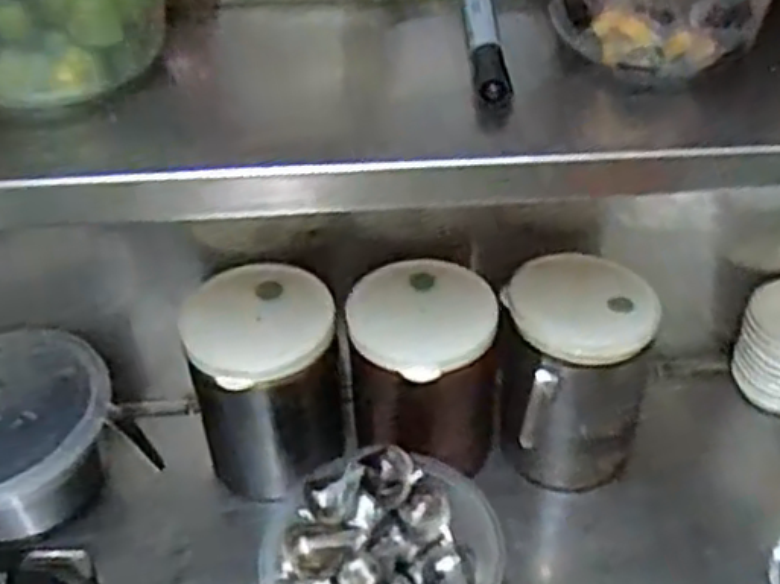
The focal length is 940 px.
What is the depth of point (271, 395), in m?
0.614
